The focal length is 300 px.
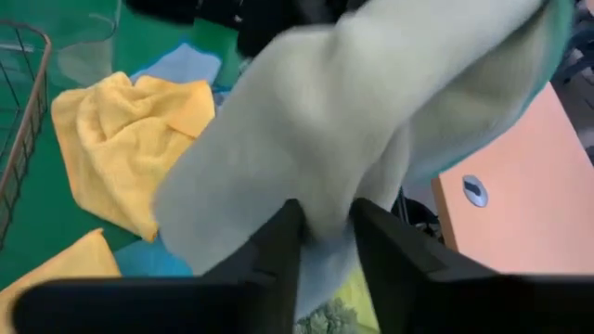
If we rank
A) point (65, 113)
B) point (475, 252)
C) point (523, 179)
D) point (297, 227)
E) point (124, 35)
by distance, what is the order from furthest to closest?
point (523, 179)
point (475, 252)
point (124, 35)
point (65, 113)
point (297, 227)

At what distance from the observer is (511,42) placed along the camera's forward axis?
0.101 meters

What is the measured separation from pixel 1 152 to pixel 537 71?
0.496 metres

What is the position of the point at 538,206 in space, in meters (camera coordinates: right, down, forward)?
(0.613, 0.100, 0.750)

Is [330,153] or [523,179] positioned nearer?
[330,153]

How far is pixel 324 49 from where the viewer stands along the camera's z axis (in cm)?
10.4

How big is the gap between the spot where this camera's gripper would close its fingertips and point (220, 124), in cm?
5.7

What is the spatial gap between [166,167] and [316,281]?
0.311m

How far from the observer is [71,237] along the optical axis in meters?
0.345

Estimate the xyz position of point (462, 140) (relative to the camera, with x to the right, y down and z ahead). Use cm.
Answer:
(6.5, -1.0, 11.6)

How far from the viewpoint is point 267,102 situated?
0.355ft

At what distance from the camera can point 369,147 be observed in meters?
0.094

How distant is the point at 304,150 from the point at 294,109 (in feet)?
0.047

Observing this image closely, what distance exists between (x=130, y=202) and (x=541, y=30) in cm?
37.8

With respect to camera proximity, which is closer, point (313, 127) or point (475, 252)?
point (313, 127)

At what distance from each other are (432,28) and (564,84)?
396.2 cm

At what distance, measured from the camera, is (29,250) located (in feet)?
1.067

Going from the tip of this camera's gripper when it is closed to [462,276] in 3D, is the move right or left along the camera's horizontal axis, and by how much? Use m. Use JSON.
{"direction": "right", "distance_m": 0.021}

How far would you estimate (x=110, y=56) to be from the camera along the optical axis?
455mm

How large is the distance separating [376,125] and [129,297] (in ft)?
0.256

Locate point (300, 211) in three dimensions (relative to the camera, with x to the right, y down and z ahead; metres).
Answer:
(0.001, 0.014, 0.097)

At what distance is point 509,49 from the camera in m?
0.101

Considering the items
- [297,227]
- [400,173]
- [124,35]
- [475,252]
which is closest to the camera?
[297,227]

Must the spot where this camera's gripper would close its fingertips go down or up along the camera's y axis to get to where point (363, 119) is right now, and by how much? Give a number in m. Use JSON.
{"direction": "up", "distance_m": 0.033}

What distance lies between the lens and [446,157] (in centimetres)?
12.3

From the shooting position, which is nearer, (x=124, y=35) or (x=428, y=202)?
(x=124, y=35)

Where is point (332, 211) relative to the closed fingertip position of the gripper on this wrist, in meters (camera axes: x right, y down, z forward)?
(0.002, -0.003, -0.008)
